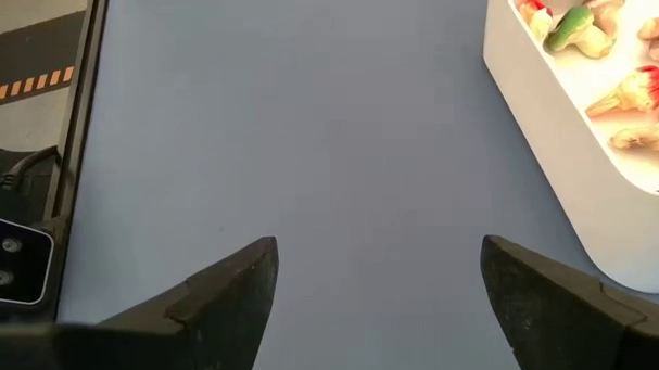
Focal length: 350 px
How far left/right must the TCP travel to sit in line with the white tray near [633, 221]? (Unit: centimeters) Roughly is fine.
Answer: Right 10 centimeters.
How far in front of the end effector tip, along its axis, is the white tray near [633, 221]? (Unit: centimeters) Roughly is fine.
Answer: 2 centimeters.
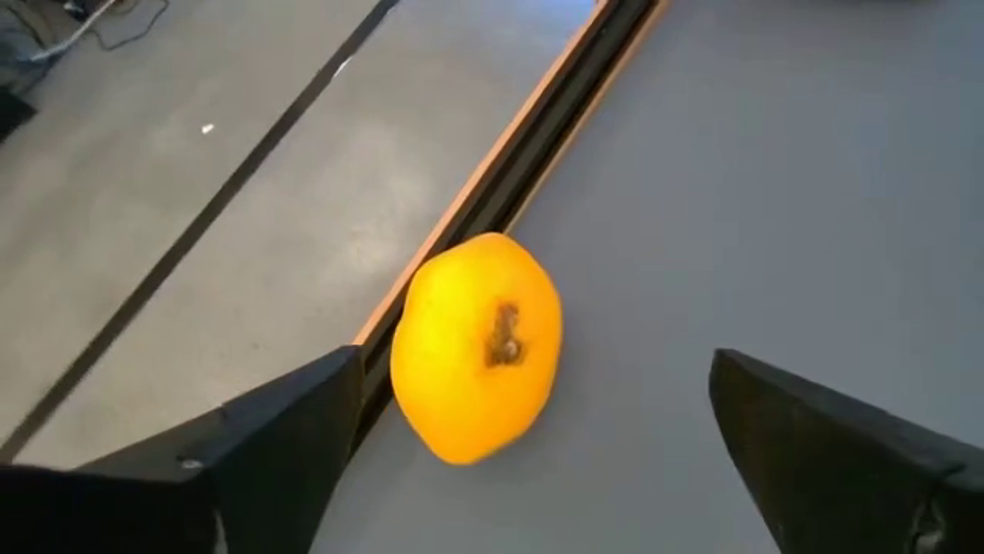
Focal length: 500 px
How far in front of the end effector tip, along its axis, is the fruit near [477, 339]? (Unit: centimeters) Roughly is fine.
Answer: 6 centimeters.
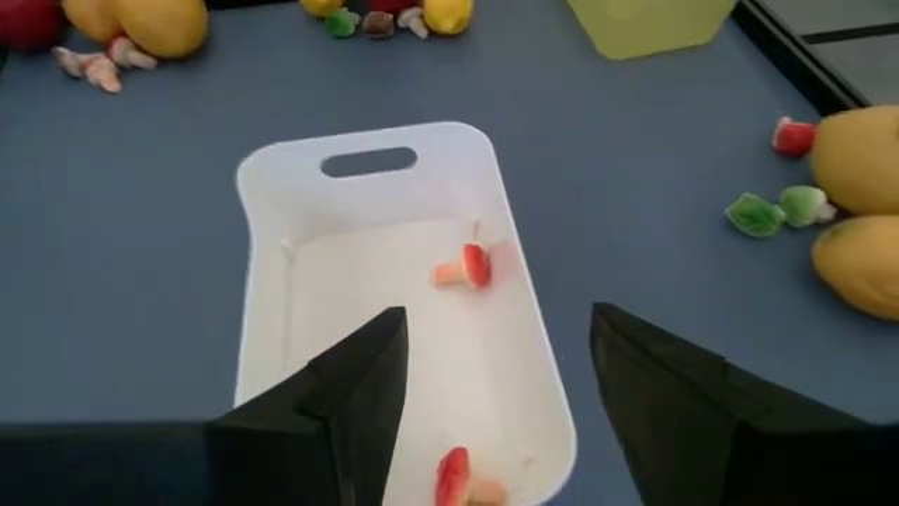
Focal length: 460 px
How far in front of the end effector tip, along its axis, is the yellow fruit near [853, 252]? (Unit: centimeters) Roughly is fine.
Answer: 14 centimeters.
